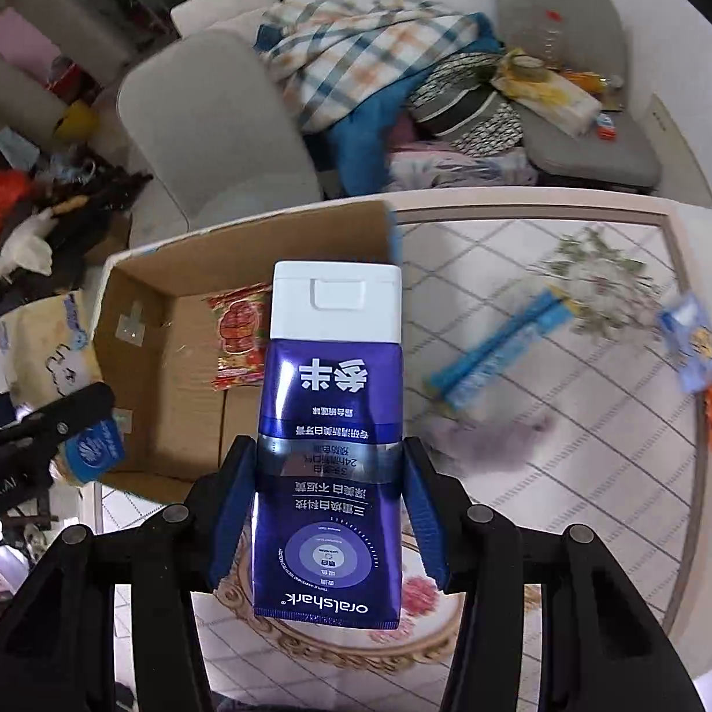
In this photo, of the open cardboard box and the table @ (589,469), the more distant one is the open cardboard box.
The span of the purple toothpaste tube from edge to edge is five centimetres.
Along the camera's viewing axis, the purple toothpaste tube is eleven centimetres out.
